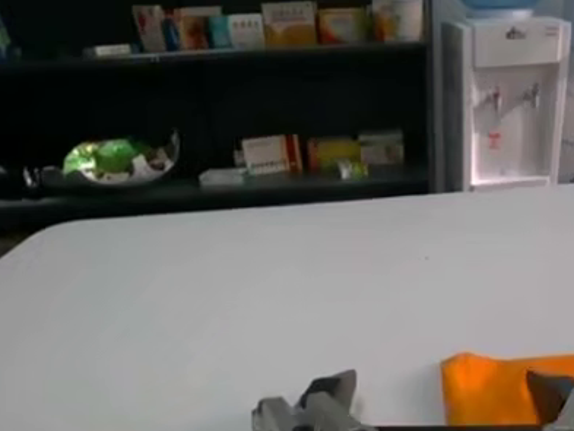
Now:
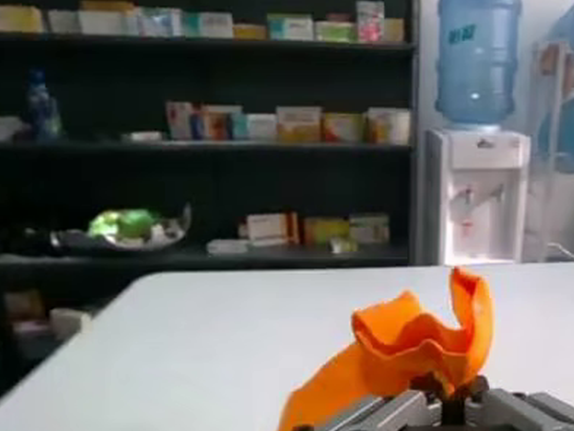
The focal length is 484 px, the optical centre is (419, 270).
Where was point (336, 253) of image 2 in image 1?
[344, 178]
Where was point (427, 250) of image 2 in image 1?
[449, 173]
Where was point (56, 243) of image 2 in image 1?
[30, 183]
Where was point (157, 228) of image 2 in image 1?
[138, 160]
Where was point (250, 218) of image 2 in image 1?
[245, 143]
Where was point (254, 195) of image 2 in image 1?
[247, 115]
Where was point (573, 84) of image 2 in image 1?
out of view
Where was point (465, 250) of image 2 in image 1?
[493, 166]
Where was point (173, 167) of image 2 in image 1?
[151, 87]
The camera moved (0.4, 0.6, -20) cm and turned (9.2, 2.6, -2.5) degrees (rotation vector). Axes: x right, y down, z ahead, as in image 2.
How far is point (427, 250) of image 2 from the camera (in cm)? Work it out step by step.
Same point in image 1: (449, 173)
Lens distortion: small
Without the rotation = (449, 173) rotated by (-9.2, -2.6, 2.5) degrees = (429, 253)
Disparity in y = 253 - 250 = 3 px, too small to triangulate
Depth ~ 175.3 cm
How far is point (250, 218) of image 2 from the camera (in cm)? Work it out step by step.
Same point in image 1: (245, 143)
Lens distortion: small
Without the rotation = (245, 143) rotated by (-9.2, -2.6, 2.5) degrees = (229, 214)
Disparity in x = 229 - 250 = -21 px
Pixels from centre = 229 - 419 = -190 px
Depth = (focal length * move right - pixels from centre * move ahead) / disparity = (484 * 0.4 - (-190) * (-20)) / (-21) = (193.6 - 3800) / (-21) = -3606.4 / (-21) = 171.7 cm
